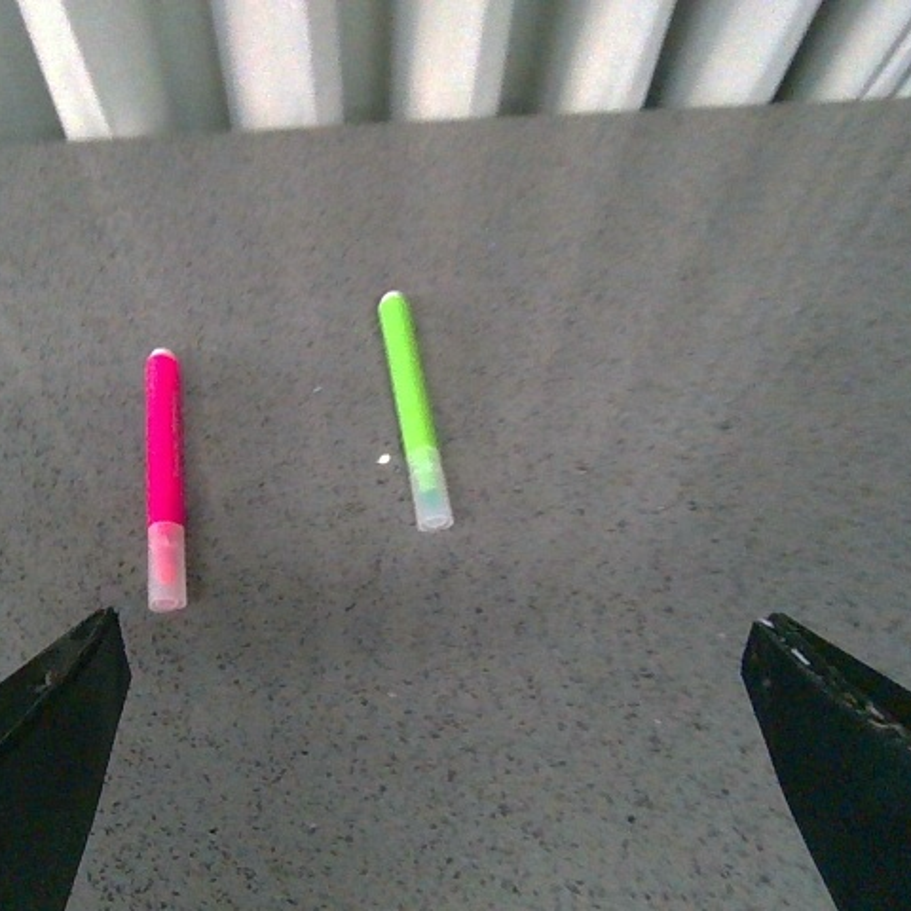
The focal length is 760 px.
For alignment with the pink pen, would you move the gripper left or right? Answer: Left
How far forward of the tool tip is the pink pen, along the tool axis? Answer: About 19.6 cm
